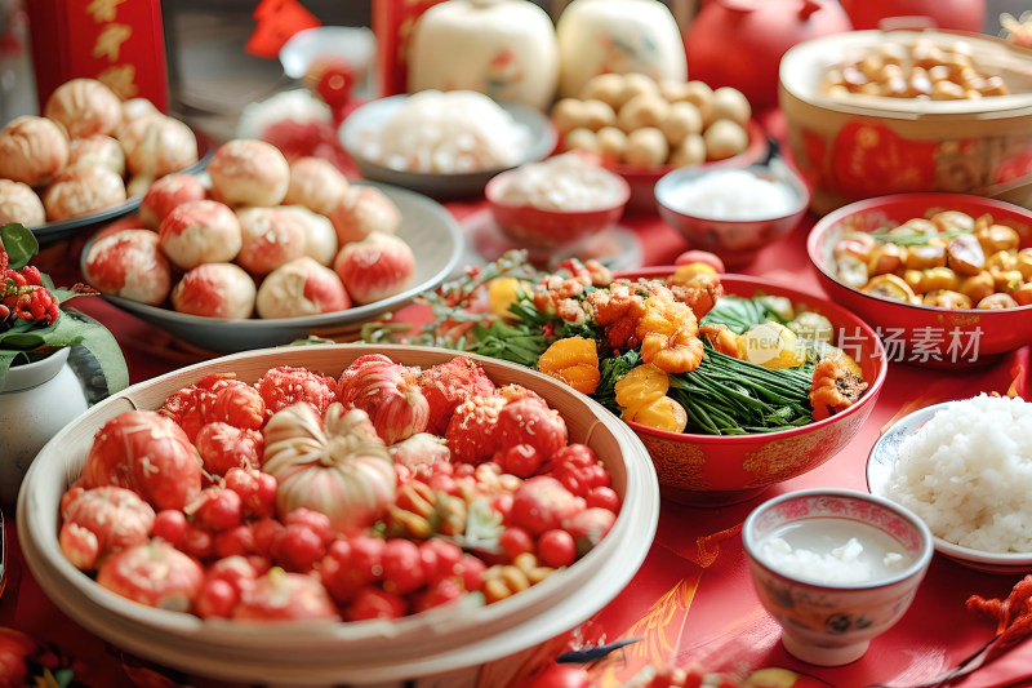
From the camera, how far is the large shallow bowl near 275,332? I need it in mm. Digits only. 942
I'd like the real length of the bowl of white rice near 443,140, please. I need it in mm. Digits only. 189
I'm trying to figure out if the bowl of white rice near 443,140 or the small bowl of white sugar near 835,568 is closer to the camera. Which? small bowl of white sugar
